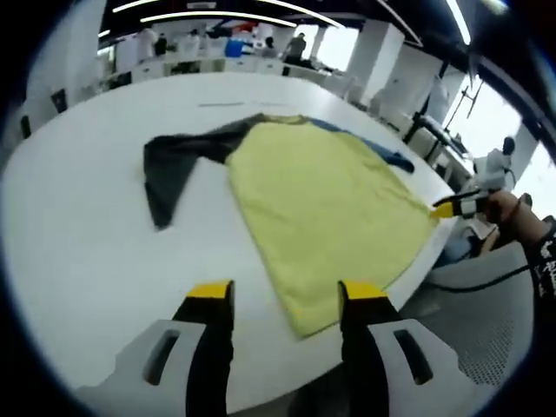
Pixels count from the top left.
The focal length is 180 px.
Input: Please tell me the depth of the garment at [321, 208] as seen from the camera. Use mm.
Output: 251 millimeters
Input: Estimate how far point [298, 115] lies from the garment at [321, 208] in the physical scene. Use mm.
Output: 333 millimeters
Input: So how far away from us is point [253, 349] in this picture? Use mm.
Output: 122 millimeters
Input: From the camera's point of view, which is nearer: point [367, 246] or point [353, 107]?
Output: point [367, 246]
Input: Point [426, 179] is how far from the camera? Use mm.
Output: 456 millimeters
